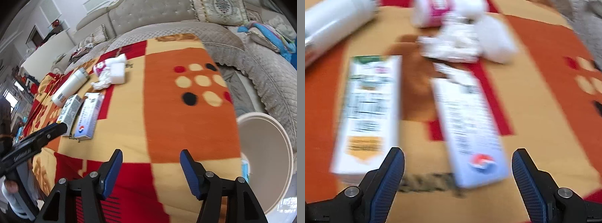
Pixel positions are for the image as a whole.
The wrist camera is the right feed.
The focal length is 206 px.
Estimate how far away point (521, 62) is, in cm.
27.8
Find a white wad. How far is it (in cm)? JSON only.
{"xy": [499, 41], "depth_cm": 23.5}
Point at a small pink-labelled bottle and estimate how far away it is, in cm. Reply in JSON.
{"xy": [437, 9], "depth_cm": 25.2}
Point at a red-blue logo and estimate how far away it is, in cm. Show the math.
Position in the image: (483, 162)
Endpoints: (472, 155), (492, 169)
Span in pixels = √((492 - 472)² + (169 - 155)²) = 24 px
True span ≈ 2.0 cm
Depth = focal length · true span / span in pixels = 206 · 2.0 / 24 = 17.2 cm
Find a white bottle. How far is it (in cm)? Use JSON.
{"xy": [322, 29], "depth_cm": 19.0}
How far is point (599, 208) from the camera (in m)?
0.065
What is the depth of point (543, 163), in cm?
19.3
